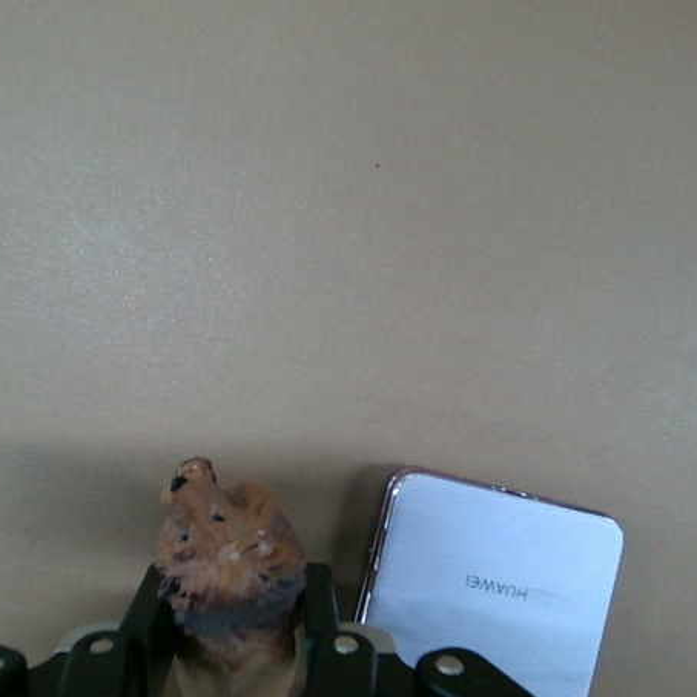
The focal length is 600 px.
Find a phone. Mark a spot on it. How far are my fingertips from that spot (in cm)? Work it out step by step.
Where the fingertips would meet: pixel (237, 600), depth ≈ 16.4 cm
Phone: pixel (496, 571), depth ≈ 18.2 cm
Forward = object depth − fingertip depth = 18.2 − 16.4 = 1.8 cm
Right of the fingertips ≈ 7.9 cm
Down from the fingertips ≈ -0.2 cm
Straight-line distance = √(forward² + right² + down²) = √(1.8² + 7.9² + (-0.2)²) = 8.1 cm
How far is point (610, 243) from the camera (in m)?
0.197
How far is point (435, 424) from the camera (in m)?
0.193
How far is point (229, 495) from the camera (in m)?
0.136
